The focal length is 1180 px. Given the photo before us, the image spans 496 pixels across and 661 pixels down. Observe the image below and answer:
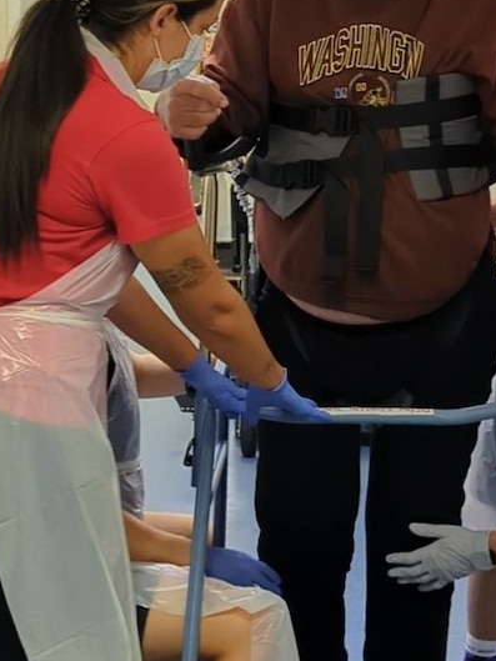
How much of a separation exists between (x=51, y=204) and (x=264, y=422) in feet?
2.37

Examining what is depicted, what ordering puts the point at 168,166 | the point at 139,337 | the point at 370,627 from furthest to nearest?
the point at 370,627, the point at 139,337, the point at 168,166

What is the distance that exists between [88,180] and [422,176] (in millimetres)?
672

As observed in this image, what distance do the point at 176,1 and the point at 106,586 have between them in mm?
726

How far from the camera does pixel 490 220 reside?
1.99 meters

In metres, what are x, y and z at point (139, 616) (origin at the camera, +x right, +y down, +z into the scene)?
(-0.16, 0.42, 1.72)

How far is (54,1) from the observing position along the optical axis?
1.45 m

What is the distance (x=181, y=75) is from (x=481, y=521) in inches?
47.3

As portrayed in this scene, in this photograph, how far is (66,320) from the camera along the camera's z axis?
144cm

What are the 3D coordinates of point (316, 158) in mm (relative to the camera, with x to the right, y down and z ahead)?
(110, -275, 1889)

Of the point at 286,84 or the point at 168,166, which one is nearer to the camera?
the point at 168,166

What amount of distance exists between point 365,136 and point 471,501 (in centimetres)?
91

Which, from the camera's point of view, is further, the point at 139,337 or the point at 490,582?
the point at 490,582

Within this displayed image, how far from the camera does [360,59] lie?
6.17 feet

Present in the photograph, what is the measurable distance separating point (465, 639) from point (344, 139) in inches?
59.5

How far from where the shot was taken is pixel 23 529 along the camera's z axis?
55.4 inches

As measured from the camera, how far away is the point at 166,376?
1.97 m

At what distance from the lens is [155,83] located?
1.63 meters

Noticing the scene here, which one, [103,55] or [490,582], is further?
[490,582]

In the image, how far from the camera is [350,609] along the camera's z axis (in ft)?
10.0

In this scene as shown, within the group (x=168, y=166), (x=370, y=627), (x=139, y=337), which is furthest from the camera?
(x=370, y=627)

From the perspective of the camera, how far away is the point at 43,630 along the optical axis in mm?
1412

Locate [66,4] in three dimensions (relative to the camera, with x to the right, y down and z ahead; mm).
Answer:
(-217, -393, 1458)
